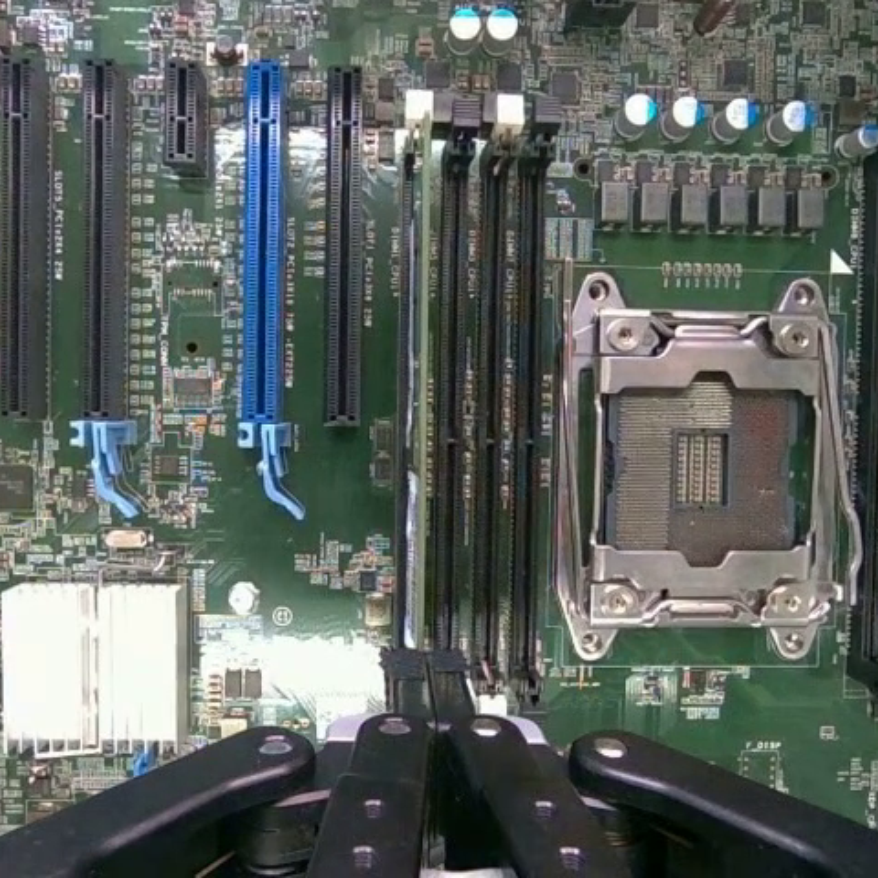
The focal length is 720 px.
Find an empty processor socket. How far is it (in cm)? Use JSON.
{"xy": [708, 467], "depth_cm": 19.1}
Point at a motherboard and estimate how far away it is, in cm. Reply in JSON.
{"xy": [216, 295], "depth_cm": 18.9}
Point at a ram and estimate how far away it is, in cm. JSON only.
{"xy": [414, 366], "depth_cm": 18.7}
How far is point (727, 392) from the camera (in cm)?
19.0
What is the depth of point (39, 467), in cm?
18.9
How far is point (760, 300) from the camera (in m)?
0.194
